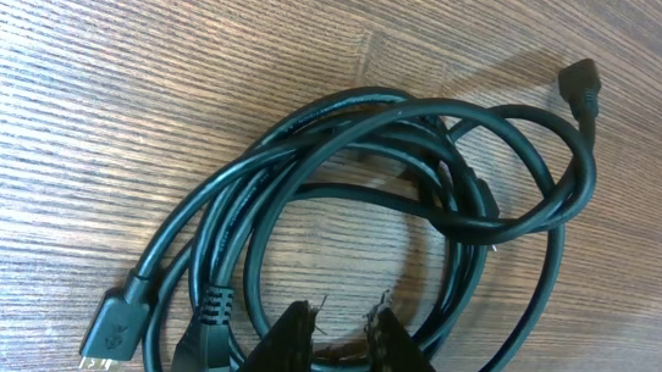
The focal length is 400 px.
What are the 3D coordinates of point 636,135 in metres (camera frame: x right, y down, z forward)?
(0.179, -0.029, 0.223)

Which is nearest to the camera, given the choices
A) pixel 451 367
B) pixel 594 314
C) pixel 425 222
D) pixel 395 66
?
pixel 395 66

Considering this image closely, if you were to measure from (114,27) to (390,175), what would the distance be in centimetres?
10.7

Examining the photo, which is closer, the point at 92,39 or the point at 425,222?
the point at 92,39

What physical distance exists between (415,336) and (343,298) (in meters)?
0.040

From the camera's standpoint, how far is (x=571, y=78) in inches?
6.85

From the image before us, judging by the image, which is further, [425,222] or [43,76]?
[425,222]

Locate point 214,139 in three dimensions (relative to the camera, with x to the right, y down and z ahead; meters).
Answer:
(-0.039, -0.016, 0.134)

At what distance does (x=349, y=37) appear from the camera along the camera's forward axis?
144 millimetres

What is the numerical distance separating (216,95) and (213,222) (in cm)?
4.2

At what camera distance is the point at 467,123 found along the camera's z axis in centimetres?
16.4

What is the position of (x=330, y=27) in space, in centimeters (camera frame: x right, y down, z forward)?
(0.0, -5.7, 14.1)

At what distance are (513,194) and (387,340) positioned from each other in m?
0.146

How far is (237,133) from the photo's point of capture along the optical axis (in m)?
0.136

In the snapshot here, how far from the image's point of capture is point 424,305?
0.606 ft

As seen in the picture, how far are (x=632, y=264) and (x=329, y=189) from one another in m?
0.227

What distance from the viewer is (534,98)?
18.5 cm

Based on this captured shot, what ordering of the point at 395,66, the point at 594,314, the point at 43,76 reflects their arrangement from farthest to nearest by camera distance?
the point at 594,314, the point at 395,66, the point at 43,76

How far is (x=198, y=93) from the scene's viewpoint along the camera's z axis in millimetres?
129

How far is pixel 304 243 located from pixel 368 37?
0.268ft

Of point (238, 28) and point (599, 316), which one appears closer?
point (238, 28)

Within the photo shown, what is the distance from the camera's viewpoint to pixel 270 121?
0.140 metres

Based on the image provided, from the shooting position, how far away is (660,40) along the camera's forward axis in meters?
0.214
